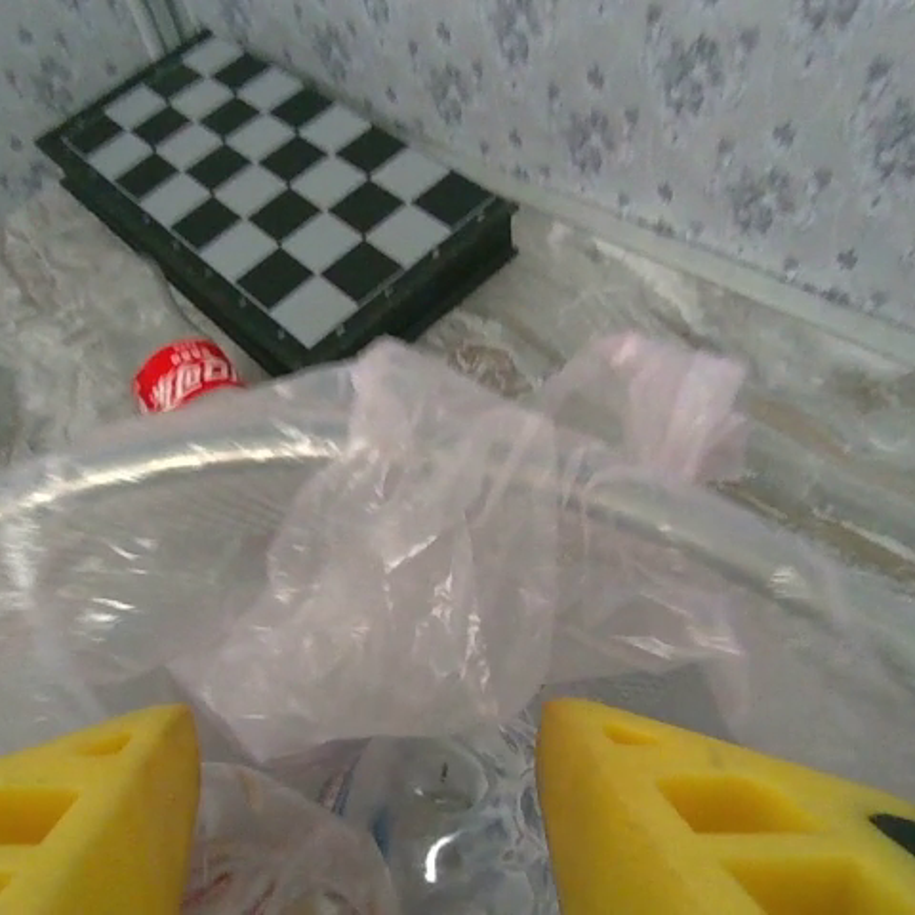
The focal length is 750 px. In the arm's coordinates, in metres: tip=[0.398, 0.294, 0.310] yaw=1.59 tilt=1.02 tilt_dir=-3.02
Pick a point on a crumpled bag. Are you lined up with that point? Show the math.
Crumpled bag: pixel (454, 553)
Going straight down, the gripper lands at: (472, 880)
Gap right in the image ~ 0.013 m (measured parallel to the ground, though from here the point appears left of the landing spot)
Gap up in the image ~ 0.023 m
Image right, in the arm's axes = (cos(yaw), sin(yaw)) = (cos(1.59), sin(1.59)) = (-0.019, 1.000)
Image up, in the arm's axes = (-sin(yaw), cos(yaw)) = (-1.000, -0.019)
Move = gap right * image right + gap up * image up = 0.013 * (-0.019, 1.000) + 0.023 * (-1.000, -0.019) = (-0.023, 0.013) m
Target = tip + move = (0.398, 0.294) + (-0.023, 0.013) = (0.375, 0.307) m
Length of the move = sqrt((-0.023)**2 + 0.013**2) = 0.026 m
Lined up (within 0.02 m)? 0.026 >= 0.02, so no
